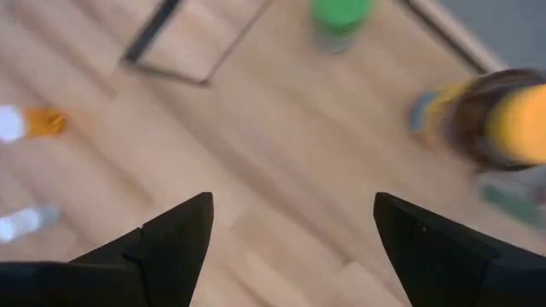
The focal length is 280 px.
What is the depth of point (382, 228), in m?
0.100
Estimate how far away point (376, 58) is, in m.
0.292
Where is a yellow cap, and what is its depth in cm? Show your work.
Pixel: (516, 124)
Edges: (516, 92), (516, 159)
Apparent span = 159 - 92 = 67 px
Real span: about 4.0 cm
Depth = focal length * real span / apparent span = 280 * 4.0 / 67 = 16.7 cm
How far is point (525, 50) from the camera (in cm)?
30.6
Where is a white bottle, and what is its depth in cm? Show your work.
Pixel: (31, 218)
Edges: (23, 210), (31, 232)
Apparent span = sqrt((31 - 23)^2 + (232 - 210)^2) = 23 px
Real span: about 3.4 cm
Depth = focal length * real span / apparent span = 280 * 3.4 / 23 = 41.4 cm
